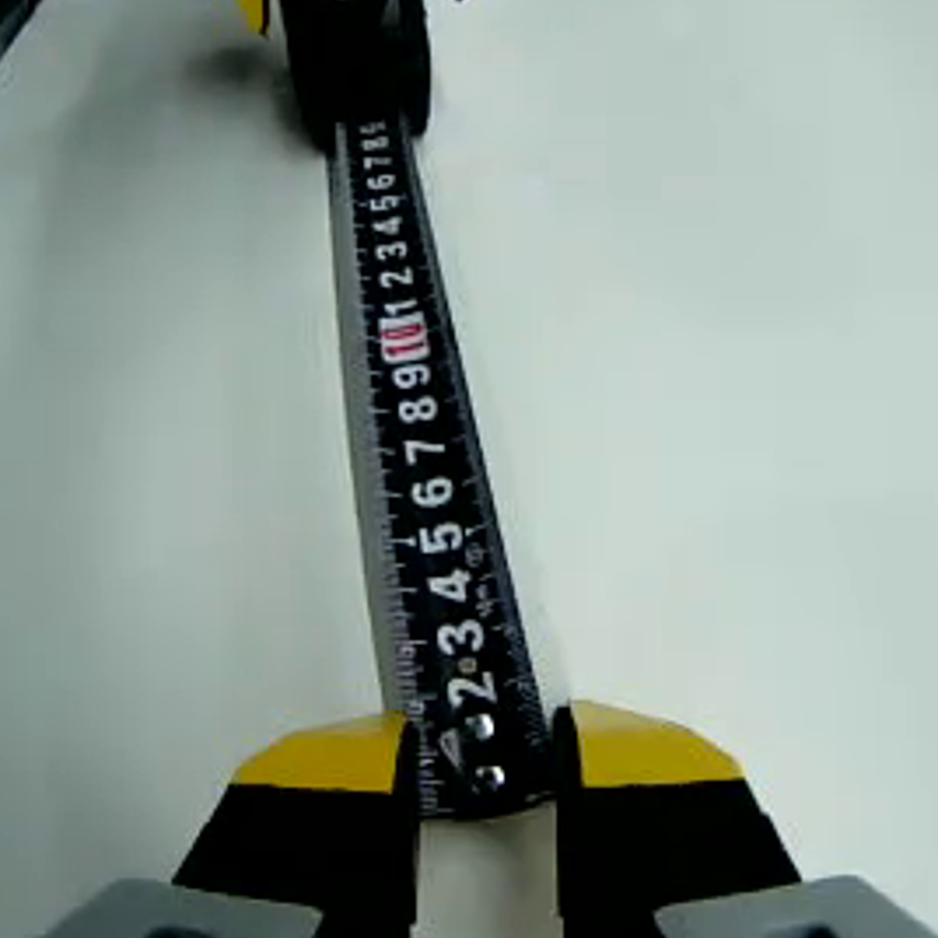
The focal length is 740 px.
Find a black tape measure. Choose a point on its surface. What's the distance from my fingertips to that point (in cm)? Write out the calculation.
Where the fingertips would meet: pixel (489, 707), depth ≈ 12.5 cm
Black tape measure: pixel (442, 593), depth ≈ 13.3 cm
Ahead = object depth - fingertip depth = 13.3 - 12.5 = 0.8 cm
Right of the fingertips ≈ -0.9 cm
Down from the fingertips ≈ -2.0 cm
Distance = √(ahead² + right² + down²) = √(0.8² + (-0.9)² + (-2.0)²) = 2.3 cm
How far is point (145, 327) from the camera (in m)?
0.189
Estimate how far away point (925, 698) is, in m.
0.120
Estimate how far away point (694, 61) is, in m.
0.265
